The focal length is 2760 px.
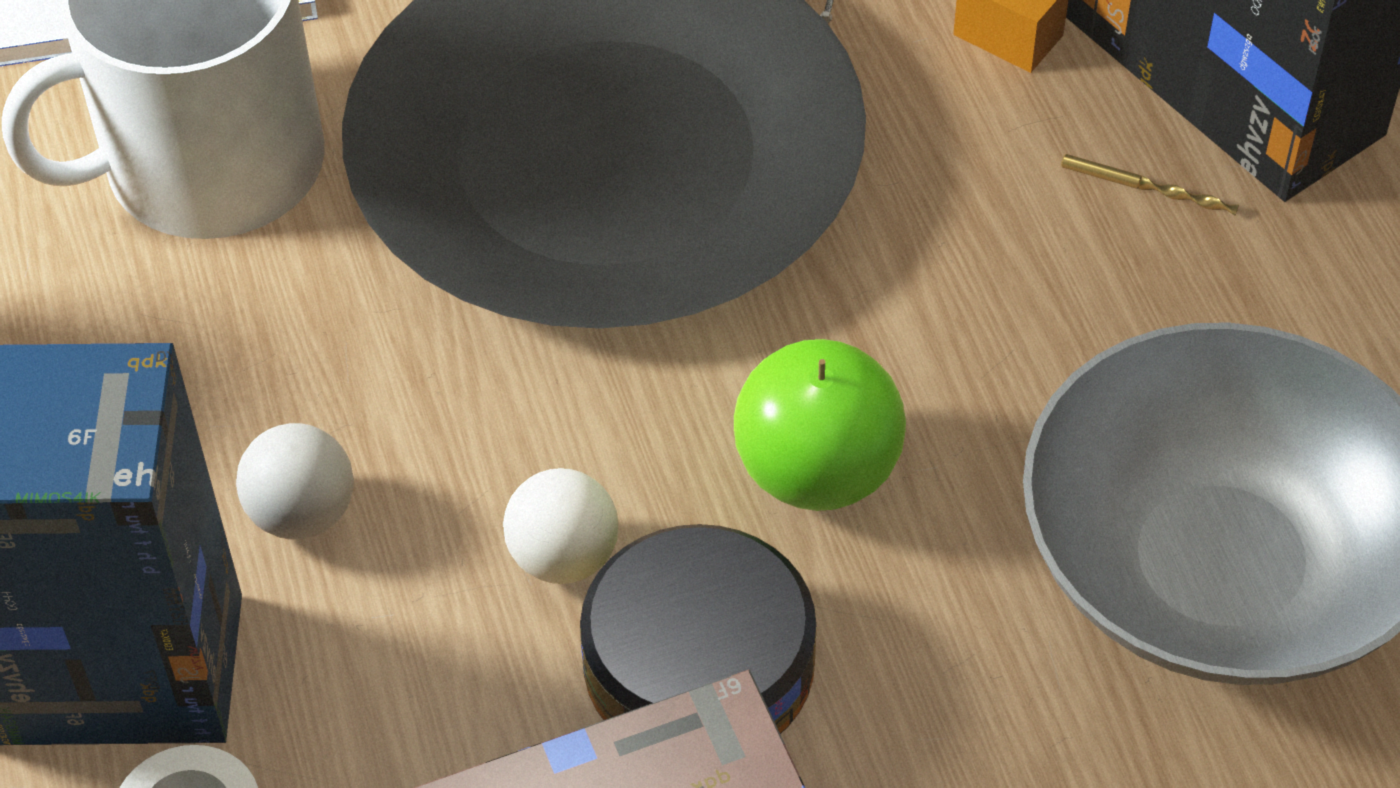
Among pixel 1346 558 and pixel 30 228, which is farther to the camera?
pixel 30 228

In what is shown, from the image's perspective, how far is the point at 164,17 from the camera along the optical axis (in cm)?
115.6

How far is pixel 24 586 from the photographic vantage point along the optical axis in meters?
0.914

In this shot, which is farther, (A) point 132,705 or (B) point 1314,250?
(B) point 1314,250

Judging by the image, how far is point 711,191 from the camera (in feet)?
3.766

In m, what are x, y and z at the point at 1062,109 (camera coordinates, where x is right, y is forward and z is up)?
(0.154, 1.178, 0.121)

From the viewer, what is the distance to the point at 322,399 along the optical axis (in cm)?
109.2

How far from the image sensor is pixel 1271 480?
3.471 ft

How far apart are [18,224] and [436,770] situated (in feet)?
1.043

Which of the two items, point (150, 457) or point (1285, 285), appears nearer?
point (150, 457)

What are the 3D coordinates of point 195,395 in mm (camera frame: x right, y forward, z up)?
(-200, 1094, -1)

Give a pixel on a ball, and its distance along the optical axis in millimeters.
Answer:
(295, 481), 1021 millimeters

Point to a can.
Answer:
(697, 621)

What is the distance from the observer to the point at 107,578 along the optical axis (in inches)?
35.86

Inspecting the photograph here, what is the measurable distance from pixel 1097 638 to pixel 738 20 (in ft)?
1.083

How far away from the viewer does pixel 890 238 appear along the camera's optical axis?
1137mm

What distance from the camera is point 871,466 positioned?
3.357 ft

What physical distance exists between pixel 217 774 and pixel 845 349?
0.277 meters

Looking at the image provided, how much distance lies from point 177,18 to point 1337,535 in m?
0.519
